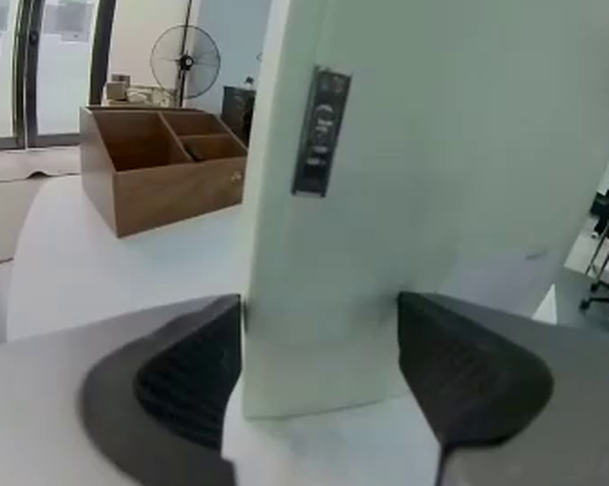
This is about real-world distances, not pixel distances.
distance the spot at 98,76 to the spot at 199,165 - 3.11 meters
depth reading for the spot at 190,22 - 2.31 meters
excess range of the spot at 223,49 relative to the spot at 100,42 - 0.74 meters
closest to lens, the spot at 199,165 or the spot at 194,91 - the spot at 199,165
the spot at 74,51 camera distance - 1.79 meters
the spot at 98,76 depth estimate - 2.09 meters
